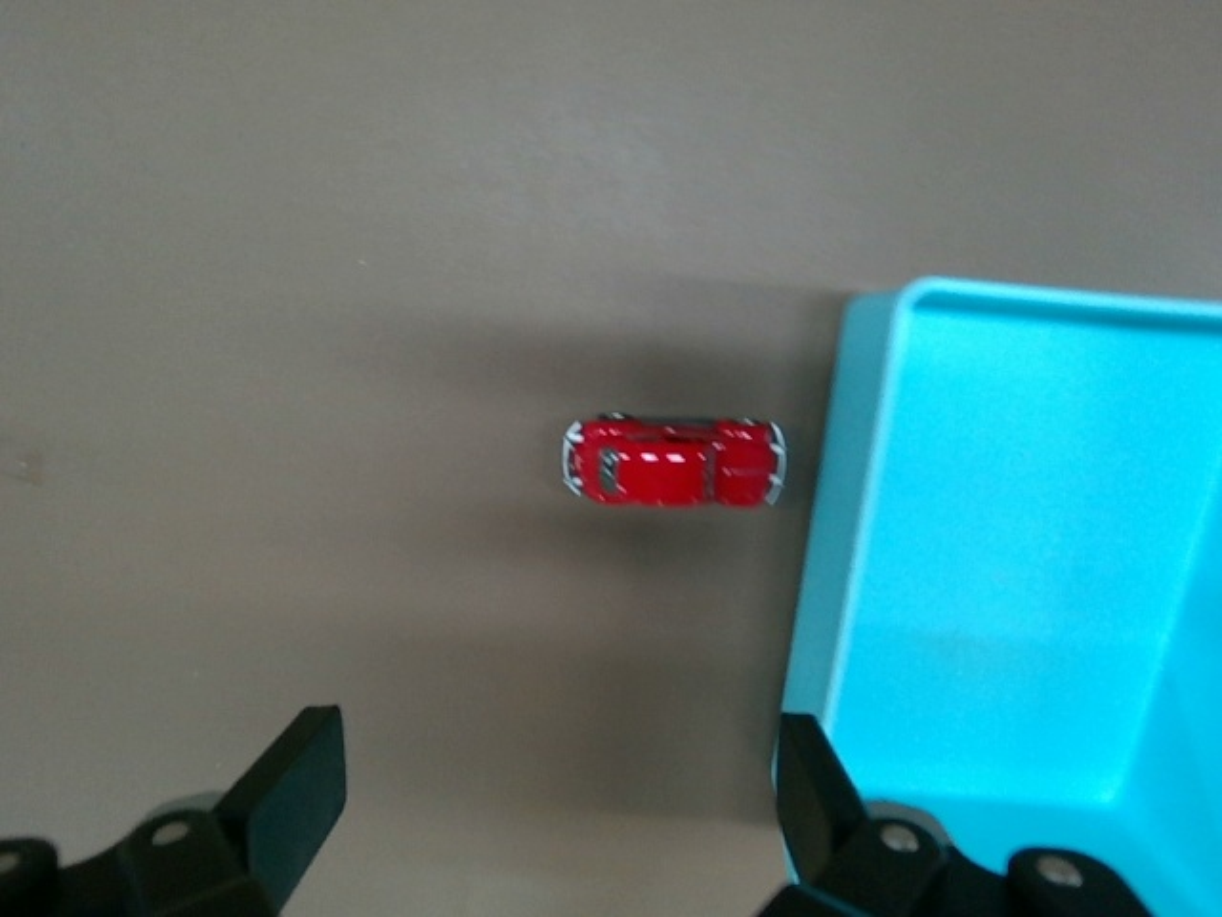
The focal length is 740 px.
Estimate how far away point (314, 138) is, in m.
0.364
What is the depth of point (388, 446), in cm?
40.5
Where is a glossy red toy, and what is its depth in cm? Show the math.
Position in the image: (621, 459)
Edge pixels: (561, 458), (783, 465)
Span in the image = sqrt((783 - 561)**2 + (465 - 458)**2) = 222 px
Real span ~ 11.7 cm
Depth = focal length * real span / span in the image = 740 * 11.7 / 222 = 39.0 cm
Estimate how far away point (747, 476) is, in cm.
38.0
